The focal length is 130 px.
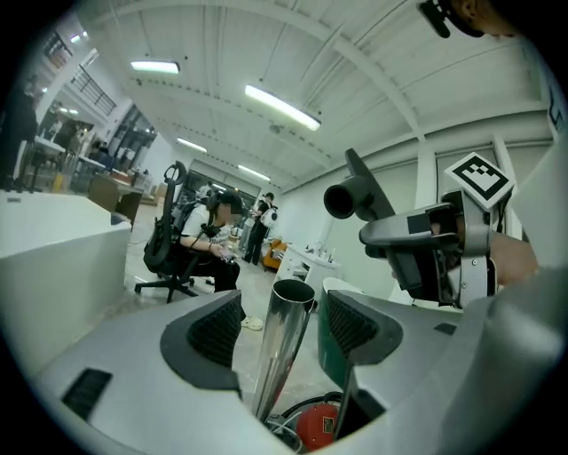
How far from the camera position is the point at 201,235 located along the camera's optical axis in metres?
0.891

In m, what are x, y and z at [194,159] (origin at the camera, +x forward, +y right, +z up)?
(4.238, -3.467, 2.509)

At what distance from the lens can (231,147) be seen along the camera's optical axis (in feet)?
12.648

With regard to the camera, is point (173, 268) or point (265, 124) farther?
point (265, 124)

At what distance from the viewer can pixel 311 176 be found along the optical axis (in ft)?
12.420

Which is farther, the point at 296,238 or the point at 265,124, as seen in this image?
the point at 296,238

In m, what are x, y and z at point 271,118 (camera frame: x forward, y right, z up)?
(2.213, -0.287, 2.091)

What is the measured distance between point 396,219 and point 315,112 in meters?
2.458

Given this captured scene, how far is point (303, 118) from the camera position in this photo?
1610 millimetres

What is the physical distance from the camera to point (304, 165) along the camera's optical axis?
3650 millimetres

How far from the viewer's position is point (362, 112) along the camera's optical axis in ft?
4.632

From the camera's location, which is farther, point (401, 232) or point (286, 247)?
point (286, 247)

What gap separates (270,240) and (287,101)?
3.687m

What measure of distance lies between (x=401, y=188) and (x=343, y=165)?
1.528 meters

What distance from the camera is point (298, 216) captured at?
388.6 cm

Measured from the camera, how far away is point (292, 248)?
236.8cm

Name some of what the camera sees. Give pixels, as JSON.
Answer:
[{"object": "shiny steel vacuum wand tube", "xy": [282, 350]}]

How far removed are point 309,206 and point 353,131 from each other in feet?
6.773
